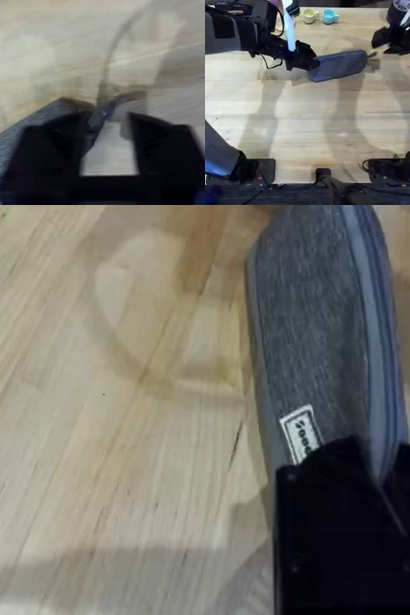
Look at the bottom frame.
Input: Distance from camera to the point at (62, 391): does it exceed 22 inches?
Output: No
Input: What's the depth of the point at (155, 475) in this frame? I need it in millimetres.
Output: 259 millimetres
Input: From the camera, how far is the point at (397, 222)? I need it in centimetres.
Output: 35.0 centimetres
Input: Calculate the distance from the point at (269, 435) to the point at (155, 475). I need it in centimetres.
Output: 6.8 centimetres
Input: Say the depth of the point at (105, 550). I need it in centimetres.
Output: 24.2 centimetres
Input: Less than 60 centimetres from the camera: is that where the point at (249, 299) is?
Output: Yes
